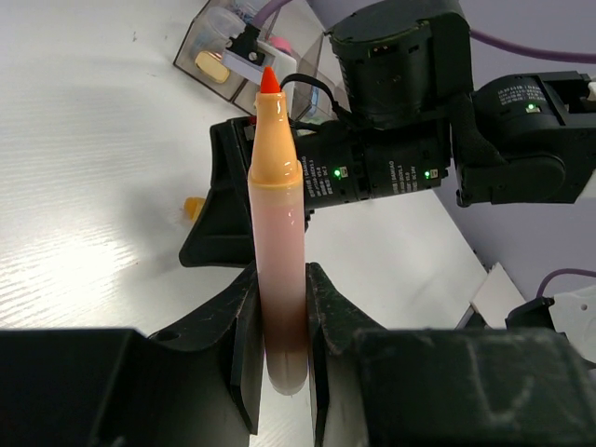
**Tell me the distance between the camera and the point at (518, 30). I need it in centimetres. Answer in JSON.**
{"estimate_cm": 60.2}

**The marker seen at (277, 234) — depth in centimetres? Answer in JSON.**
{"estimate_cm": 9.6}

**Compute the depth of the point at (190, 287) in camera coordinates. I need it in centimetres. Answer in JSON.**
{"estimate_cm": 31.0}

